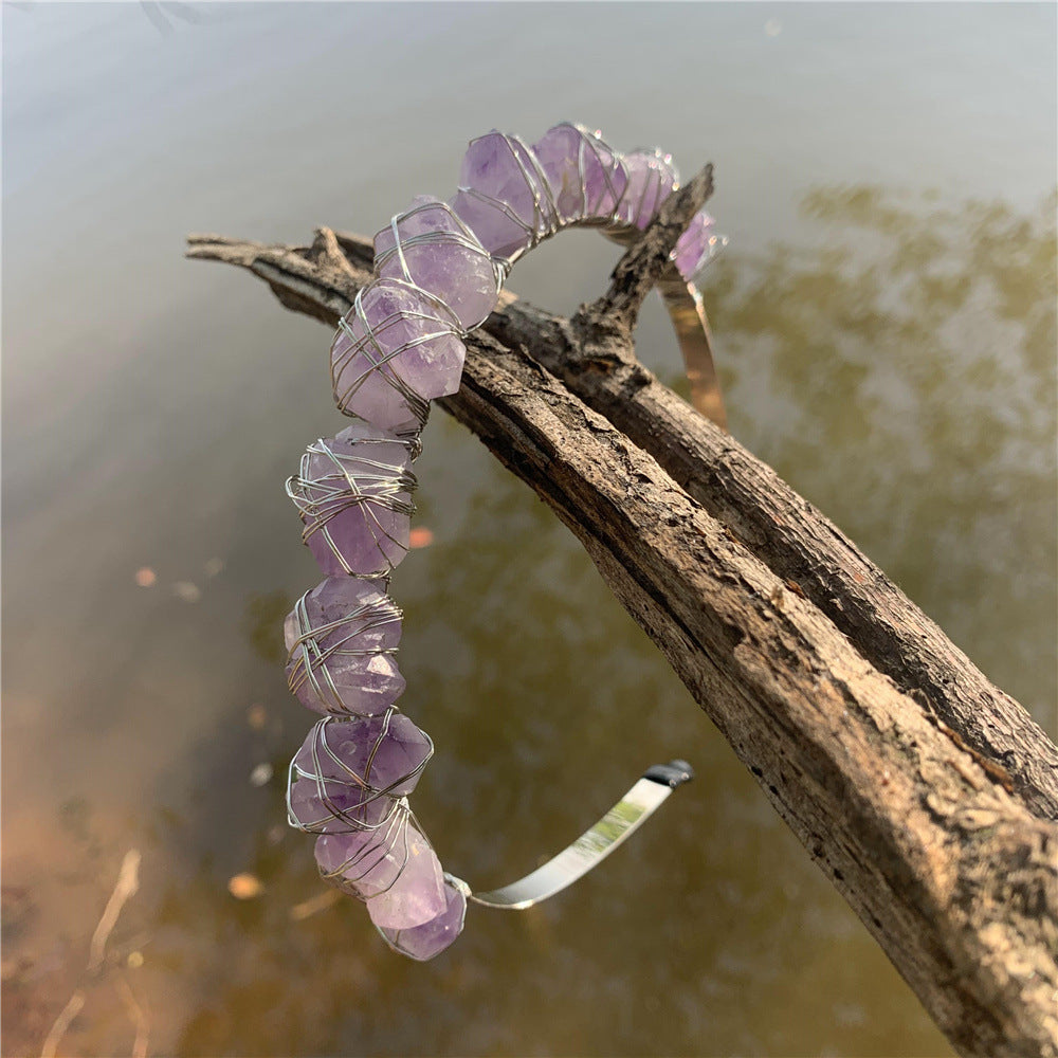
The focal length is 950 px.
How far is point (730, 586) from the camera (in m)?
0.112
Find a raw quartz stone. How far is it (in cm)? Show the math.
Location: (356, 500)
Endpoints: (354, 573), (358, 422)
Size in pixels = √((358 − 354)² + (573 − 422)²) = 151 px
Actual size ≈ 2.2 cm
Depth = focal length × actual size ÷ size in pixels = 950 × 2.2 ÷ 151 = 13.8 cm
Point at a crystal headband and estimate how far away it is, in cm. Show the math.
Location: (379, 510)
Endpoints: (379, 929), (518, 142)
Size in pixels = √((518 − 379)² + (929 − 142)²) = 799 px
Actual size ≈ 11.6 cm
Depth = focal length × actual size ÷ size in pixels = 950 × 11.6 ÷ 799 = 13.8 cm
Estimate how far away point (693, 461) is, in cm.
14.8
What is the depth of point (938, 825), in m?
0.095
